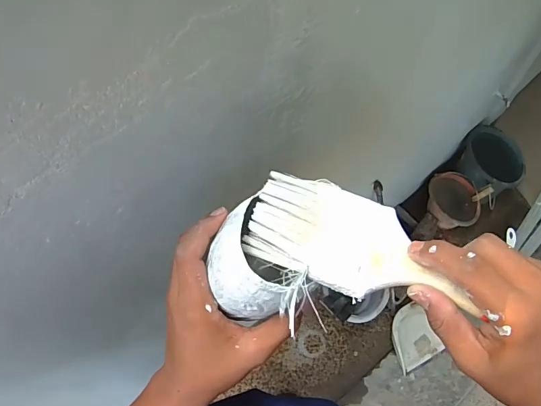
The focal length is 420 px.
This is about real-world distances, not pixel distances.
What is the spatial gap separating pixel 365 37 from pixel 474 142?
1.557 meters

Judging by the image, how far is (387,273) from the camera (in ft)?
0.831

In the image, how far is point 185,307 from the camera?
0.305 metres

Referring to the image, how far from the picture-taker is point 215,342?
0.306 meters

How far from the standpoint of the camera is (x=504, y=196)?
1.983m

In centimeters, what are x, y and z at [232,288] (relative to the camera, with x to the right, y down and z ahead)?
(-2.5, 5.8, 28.1)

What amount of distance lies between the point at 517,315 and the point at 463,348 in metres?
0.049

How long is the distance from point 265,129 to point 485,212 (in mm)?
1641

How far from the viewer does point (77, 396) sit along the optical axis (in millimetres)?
642

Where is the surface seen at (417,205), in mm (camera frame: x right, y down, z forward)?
(653, 1, 1765)

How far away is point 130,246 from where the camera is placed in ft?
1.373

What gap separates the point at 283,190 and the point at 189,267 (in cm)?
9.1

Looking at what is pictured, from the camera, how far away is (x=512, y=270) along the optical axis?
207 millimetres

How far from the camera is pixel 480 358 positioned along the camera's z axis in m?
0.224

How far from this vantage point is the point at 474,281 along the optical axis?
0.209m

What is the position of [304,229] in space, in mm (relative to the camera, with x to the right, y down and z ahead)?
(22, 17, 265)
